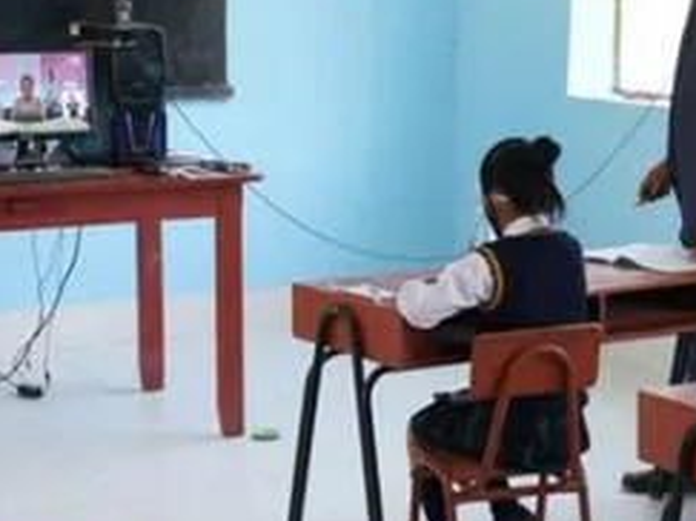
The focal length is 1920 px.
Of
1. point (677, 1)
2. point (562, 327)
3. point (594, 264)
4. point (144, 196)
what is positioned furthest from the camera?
point (677, 1)

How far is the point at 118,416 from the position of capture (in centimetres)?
591

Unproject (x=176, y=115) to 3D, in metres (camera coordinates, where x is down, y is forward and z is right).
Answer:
(-0.56, 7.46, -0.66)

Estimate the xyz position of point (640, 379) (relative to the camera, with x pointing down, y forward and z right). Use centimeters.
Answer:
(40, 643, 98)

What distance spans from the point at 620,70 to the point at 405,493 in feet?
9.11

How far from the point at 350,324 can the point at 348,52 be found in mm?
3823

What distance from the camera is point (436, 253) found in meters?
8.16

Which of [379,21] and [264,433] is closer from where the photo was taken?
[264,433]

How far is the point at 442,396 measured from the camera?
13.3 ft

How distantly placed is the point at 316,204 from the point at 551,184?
12.9ft

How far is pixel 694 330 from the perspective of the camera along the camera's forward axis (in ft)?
14.6

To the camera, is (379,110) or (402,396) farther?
(379,110)

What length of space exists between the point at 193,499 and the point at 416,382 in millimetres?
1585

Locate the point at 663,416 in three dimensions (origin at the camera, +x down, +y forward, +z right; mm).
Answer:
(264, 3219, 532)

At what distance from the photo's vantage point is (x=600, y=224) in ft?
23.5

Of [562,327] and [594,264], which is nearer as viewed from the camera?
[562,327]

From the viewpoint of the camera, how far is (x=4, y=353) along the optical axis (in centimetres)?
675

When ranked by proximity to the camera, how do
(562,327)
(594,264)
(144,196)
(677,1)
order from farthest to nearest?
(677,1), (144,196), (594,264), (562,327)

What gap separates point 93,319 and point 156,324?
1.05 metres

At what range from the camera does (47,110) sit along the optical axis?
18.4 feet

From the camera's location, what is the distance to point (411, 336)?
400 cm

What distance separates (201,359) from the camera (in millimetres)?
6680

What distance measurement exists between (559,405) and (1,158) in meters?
2.29
